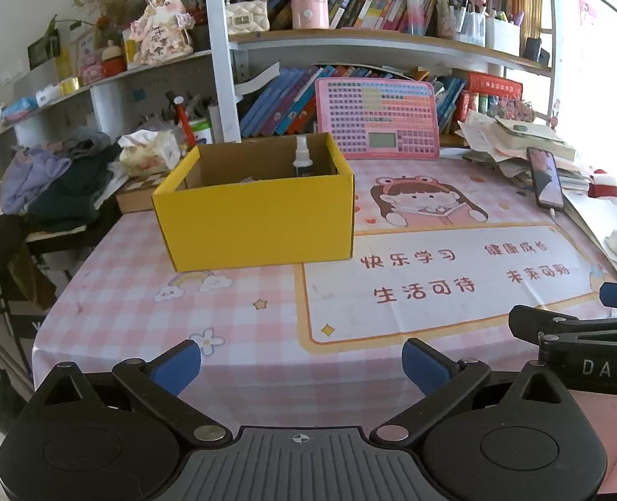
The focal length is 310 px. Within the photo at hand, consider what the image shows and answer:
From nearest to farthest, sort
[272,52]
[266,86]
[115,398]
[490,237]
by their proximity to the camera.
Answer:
1. [115,398]
2. [490,237]
3. [266,86]
4. [272,52]

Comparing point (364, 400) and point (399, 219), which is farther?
point (399, 219)

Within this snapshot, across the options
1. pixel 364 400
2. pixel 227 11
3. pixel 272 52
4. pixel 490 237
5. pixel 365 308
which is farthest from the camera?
pixel 272 52

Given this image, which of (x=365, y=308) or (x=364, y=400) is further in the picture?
(x=365, y=308)

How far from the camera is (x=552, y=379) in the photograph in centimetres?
6.5

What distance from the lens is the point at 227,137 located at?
72.5 cm

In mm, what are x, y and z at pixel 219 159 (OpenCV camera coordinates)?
(-157, -162, 522)

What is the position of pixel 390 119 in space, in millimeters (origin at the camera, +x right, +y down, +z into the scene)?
(207, -334, 724)

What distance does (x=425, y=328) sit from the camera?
30.6cm

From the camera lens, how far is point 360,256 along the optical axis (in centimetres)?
41.5

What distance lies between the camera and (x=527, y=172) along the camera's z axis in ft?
1.94

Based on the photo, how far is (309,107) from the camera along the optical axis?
0.77m

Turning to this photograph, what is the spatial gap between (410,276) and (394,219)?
146 millimetres

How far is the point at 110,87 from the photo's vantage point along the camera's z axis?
73.5 cm

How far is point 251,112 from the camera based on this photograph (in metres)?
0.78

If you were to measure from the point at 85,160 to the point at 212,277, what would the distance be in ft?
1.72

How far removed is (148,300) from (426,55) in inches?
39.53

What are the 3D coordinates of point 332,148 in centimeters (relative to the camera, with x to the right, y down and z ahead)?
(3.7, -15.5, 45.6)

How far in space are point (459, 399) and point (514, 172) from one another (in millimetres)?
732

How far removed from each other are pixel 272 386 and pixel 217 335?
0.264ft

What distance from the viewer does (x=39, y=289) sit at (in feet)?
1.80

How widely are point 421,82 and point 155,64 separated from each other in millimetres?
678

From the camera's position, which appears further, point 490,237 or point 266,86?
point 266,86
